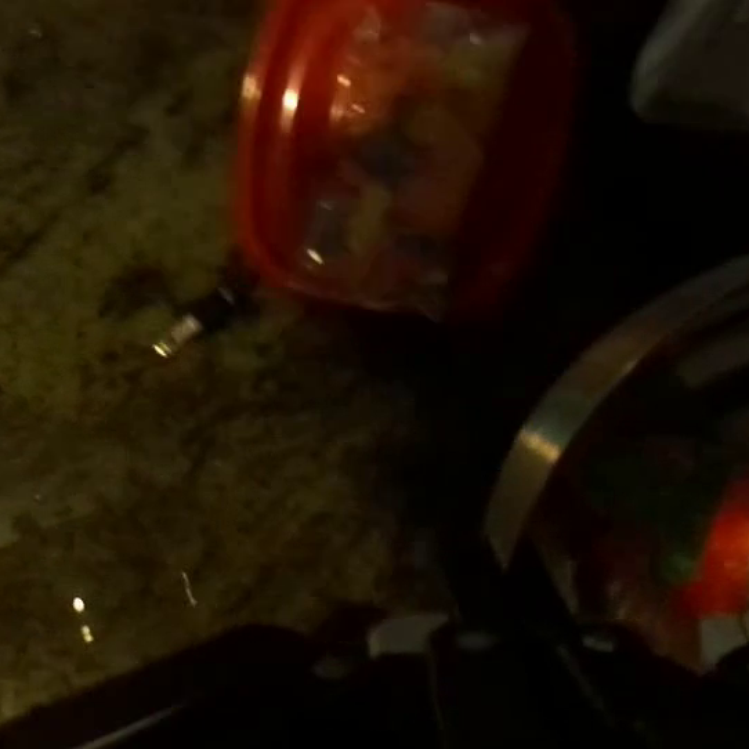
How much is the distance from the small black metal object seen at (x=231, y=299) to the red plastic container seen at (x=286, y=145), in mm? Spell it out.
Seventy-four millimetres
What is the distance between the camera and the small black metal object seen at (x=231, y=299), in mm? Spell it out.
Four hundred seventy-seven millimetres
